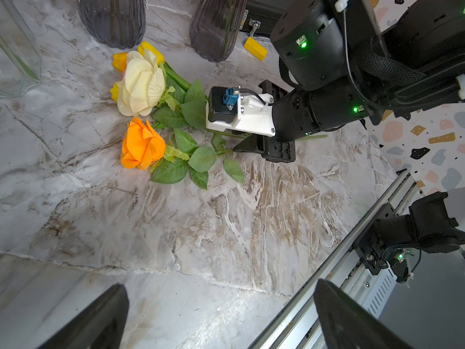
Q: Which way, left or right, should you tell someone standing in front of the camera and facing it to turn so the orange rose @ (144, 144) is straight ahead?
A: right
Q: If you guide a person sharing the camera's view toward the orange rose @ (144, 144) by clock directions, with 12 straight ahead, is it closer to 9 o'clock or 3 o'clock?
A: 9 o'clock
